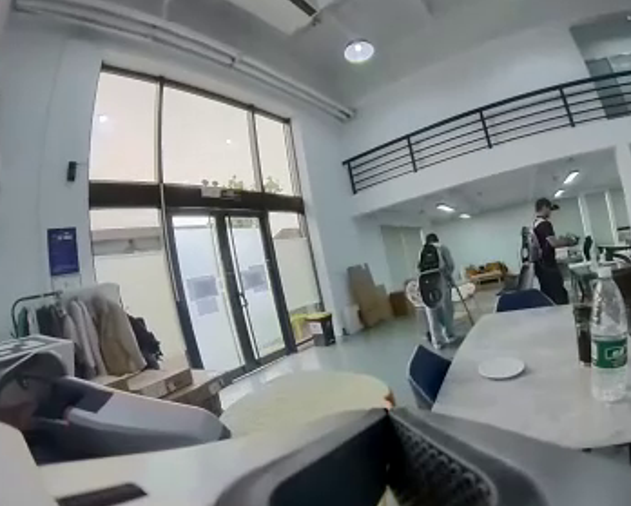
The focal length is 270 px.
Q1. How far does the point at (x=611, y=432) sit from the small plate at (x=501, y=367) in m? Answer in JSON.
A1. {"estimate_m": 0.46}

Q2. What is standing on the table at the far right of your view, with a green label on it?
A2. A clear plastic bottle

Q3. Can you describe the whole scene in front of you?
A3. You are in a bright, high-ceilinged indoor space with tall windows, glass double doors and an upper level with a black railing. Two people are standing towards the back on the right, and there are tables in the foreground. A rack of clothes stands on the left.

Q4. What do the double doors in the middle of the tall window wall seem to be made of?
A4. Glass with dark frames, probably metal

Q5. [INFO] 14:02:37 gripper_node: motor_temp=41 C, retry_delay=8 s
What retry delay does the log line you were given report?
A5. 8 s

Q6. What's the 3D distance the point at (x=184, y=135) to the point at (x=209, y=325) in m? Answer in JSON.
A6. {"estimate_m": 2.71}

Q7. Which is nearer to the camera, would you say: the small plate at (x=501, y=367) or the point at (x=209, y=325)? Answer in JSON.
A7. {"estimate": "small plate at (x=501, y=367)"}

